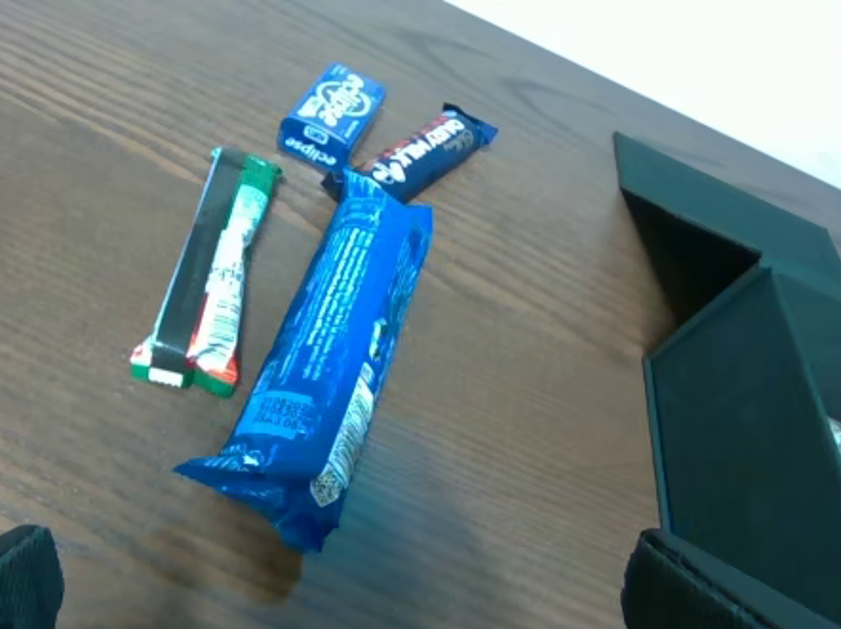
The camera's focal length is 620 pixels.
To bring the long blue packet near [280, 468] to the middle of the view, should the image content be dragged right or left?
Right
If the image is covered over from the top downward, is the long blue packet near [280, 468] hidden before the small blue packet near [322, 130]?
No
